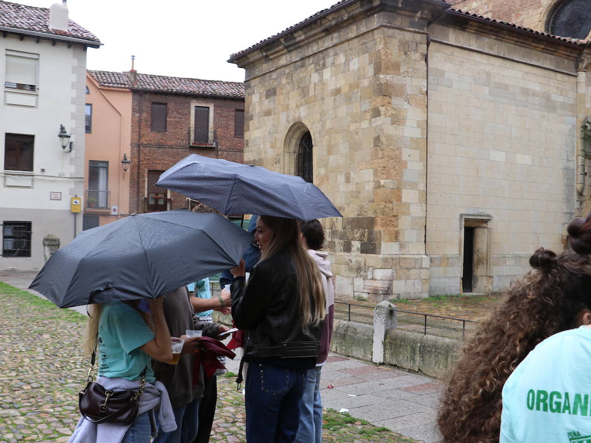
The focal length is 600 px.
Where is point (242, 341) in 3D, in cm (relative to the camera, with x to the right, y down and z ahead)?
(-35, 78, 393)

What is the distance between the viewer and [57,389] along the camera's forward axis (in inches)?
271

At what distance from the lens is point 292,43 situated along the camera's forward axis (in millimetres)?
16337

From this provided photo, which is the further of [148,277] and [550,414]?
[148,277]

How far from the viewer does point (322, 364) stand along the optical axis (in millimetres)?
4421

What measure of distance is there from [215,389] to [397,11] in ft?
36.7

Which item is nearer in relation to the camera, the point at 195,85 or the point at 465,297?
the point at 465,297

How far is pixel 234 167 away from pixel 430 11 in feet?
37.7

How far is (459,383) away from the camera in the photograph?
2.02 m

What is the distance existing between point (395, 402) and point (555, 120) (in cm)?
1281

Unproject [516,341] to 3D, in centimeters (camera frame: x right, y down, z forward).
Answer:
(69, 37, 189)

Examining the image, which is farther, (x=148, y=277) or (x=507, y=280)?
(x=507, y=280)

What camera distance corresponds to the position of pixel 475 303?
13.3 m

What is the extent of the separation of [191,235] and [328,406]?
149 inches

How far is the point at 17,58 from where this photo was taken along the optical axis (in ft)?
76.1

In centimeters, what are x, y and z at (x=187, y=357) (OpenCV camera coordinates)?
(-69, 87, 382)

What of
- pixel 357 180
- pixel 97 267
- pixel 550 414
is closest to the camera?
pixel 550 414

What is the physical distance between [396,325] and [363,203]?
5.92 meters

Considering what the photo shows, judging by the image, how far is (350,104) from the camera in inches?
567

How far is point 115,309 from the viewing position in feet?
9.96

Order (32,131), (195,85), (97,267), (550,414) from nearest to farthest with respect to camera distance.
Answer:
1. (550,414)
2. (97,267)
3. (32,131)
4. (195,85)

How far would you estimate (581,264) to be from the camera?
6.29 feet

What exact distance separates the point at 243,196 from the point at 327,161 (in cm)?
1176
